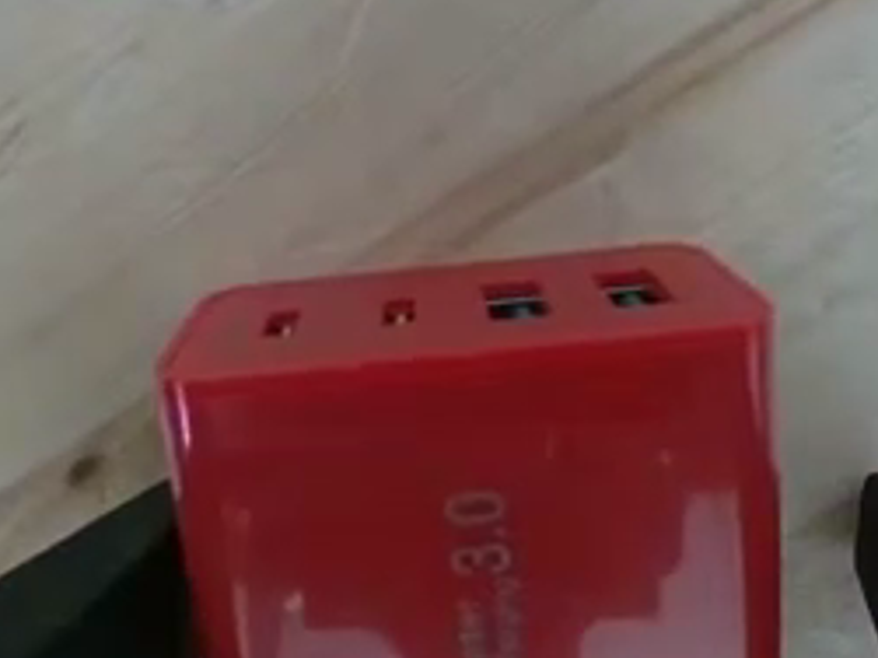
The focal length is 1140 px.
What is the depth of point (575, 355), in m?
0.082
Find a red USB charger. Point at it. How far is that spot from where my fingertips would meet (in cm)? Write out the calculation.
Where the fingertips would meet: at (530, 515), depth: about 11.0 cm
Red USB charger: at (477, 593), depth: about 8.8 cm
Ahead = object depth - fingertip depth = 8.8 - 11.0 = -2.2 cm
Right of the fingertips: about -0.6 cm
Down from the fingertips: about 0.2 cm
Distance = sqrt(ahead^2 + right^2 + down^2) = sqrt((-2.2)^2 + (-0.6)^2 + 0.2^2) = 2.3 cm
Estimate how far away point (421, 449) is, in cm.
8.5
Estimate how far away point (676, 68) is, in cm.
10.0
